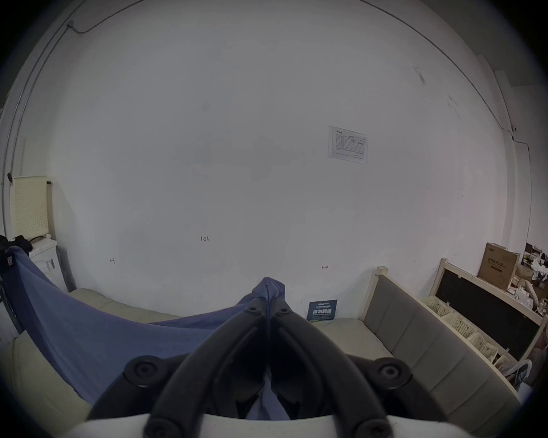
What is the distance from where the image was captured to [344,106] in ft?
2.440

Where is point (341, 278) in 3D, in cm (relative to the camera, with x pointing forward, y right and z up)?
(89.1, 37.7, -32.6)

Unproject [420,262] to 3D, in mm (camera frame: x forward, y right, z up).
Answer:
(960, 1064, -303)

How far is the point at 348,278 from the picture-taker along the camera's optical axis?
2.942 ft

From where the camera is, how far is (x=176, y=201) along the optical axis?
73.7cm

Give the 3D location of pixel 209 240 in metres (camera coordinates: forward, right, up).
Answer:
(0.782, -0.300, -0.100)

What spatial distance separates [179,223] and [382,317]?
1.122m

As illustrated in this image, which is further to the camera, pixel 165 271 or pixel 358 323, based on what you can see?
pixel 358 323

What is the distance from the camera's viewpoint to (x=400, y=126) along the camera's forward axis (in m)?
0.787

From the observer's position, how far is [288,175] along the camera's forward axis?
77.7 centimetres

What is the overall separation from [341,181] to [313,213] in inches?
8.36

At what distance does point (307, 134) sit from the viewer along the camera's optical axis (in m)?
0.754

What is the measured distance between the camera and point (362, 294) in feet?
3.046

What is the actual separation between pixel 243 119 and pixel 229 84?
0.705 feet

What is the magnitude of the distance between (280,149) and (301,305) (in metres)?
0.815

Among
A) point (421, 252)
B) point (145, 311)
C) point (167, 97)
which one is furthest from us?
point (421, 252)

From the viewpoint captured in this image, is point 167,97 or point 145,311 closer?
point 167,97

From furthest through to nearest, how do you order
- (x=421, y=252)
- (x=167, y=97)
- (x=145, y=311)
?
(x=421, y=252), (x=145, y=311), (x=167, y=97)

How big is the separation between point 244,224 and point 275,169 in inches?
11.29

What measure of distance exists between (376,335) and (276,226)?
31.47 inches

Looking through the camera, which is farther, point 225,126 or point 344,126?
point 344,126

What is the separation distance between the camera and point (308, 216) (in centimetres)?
81.6

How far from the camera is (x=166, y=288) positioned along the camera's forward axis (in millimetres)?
790
